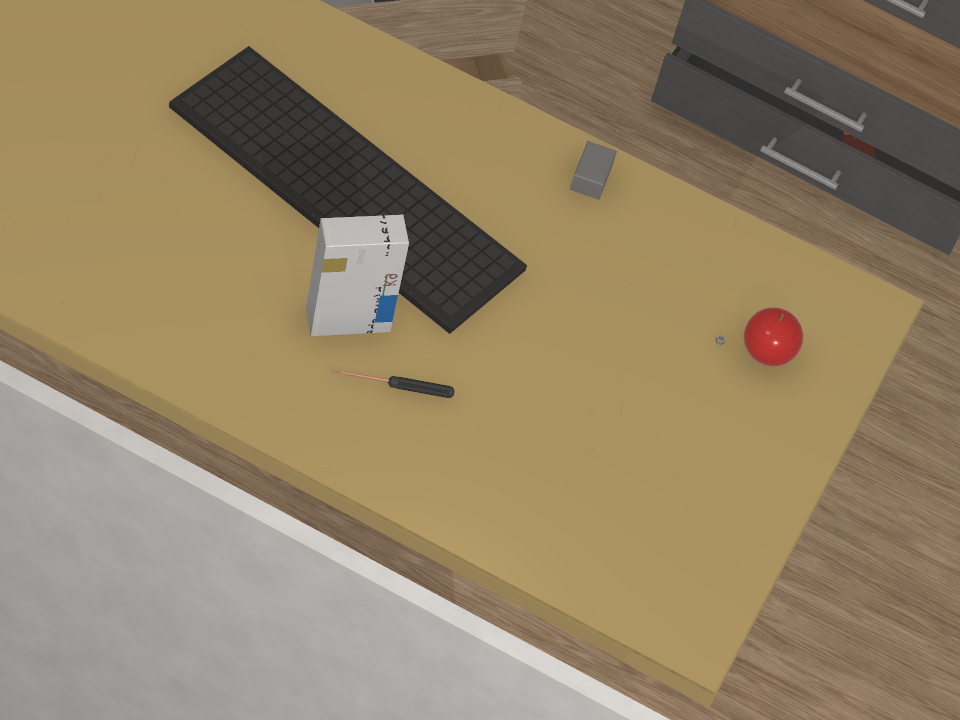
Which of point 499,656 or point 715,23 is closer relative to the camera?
point 499,656

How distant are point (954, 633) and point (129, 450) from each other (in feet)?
5.516

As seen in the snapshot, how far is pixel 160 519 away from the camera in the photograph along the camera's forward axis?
2.434 m

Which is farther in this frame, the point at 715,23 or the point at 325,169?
the point at 715,23

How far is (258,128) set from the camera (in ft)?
9.390

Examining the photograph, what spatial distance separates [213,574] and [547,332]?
0.520m

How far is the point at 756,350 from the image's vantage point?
276.4 centimetres

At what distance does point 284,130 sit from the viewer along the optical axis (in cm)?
287.0

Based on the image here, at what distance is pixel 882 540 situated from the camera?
3741 mm

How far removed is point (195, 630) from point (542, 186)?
686mm

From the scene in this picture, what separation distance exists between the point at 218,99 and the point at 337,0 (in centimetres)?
113.8

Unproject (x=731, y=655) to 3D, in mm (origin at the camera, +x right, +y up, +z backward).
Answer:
(258, -303, -2575)

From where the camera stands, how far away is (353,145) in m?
2.869

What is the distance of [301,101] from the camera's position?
2.898 metres

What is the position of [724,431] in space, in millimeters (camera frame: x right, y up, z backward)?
(266, -78, -2737)

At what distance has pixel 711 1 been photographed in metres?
4.136
